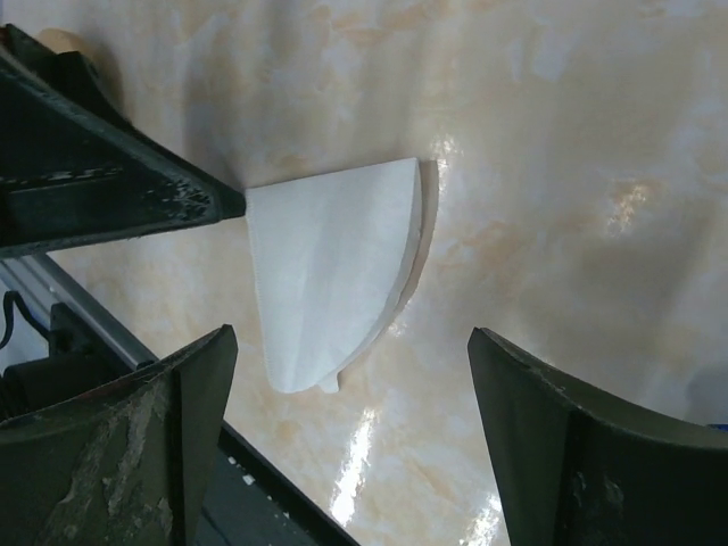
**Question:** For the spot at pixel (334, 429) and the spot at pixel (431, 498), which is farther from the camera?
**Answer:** The spot at pixel (334, 429) is the farther one.

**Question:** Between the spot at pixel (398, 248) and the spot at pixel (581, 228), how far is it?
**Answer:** roughly 72 millimeters

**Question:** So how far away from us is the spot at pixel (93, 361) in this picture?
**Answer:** It's about 381 millimeters away.

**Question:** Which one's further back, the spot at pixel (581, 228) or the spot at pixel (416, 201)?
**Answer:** The spot at pixel (416, 201), I'd say.

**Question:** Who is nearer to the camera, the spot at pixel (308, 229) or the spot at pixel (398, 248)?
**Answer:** I'd say the spot at pixel (398, 248).

